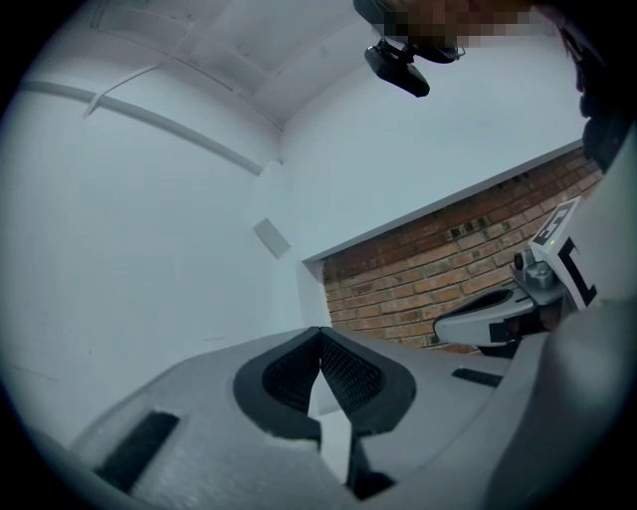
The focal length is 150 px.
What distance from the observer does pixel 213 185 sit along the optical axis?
0.680 metres

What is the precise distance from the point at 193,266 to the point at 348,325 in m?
0.776

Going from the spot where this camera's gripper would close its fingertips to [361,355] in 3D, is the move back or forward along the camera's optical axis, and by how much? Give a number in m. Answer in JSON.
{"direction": "back", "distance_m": 0.043}

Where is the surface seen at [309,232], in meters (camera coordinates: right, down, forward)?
(-0.056, -0.121, 0.828)

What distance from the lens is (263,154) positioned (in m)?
1.038

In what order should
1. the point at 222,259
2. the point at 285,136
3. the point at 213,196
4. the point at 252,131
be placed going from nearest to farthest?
1. the point at 222,259
2. the point at 213,196
3. the point at 252,131
4. the point at 285,136

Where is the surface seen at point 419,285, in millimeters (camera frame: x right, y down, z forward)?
(440, 137, 579)

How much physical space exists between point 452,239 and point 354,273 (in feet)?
1.622

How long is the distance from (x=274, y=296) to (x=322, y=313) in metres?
0.287

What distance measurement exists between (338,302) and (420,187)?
26.87 inches

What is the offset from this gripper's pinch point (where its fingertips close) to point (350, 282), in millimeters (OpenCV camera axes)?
(163, 98, 678)

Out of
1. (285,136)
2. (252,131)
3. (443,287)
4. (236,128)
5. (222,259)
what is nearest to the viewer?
(443,287)

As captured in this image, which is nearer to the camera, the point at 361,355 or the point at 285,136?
the point at 361,355

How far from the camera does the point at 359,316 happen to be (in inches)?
28.25

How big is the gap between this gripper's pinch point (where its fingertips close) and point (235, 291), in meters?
0.641

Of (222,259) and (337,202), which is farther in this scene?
(337,202)

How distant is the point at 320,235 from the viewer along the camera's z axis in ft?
2.536

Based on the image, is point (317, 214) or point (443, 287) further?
point (317, 214)

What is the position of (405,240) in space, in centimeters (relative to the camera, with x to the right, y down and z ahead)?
(41.1, -6.5, 65.4)

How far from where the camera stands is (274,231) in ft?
2.564

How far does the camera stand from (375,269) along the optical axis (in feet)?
2.357

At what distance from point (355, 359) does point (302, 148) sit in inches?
53.91

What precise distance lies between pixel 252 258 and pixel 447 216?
971 millimetres

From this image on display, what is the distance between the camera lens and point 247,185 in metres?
0.887

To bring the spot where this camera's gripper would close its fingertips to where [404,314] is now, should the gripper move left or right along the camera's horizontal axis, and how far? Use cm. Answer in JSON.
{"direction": "right", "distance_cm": 37.4}

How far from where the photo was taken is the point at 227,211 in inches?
28.06

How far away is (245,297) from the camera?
0.638 metres
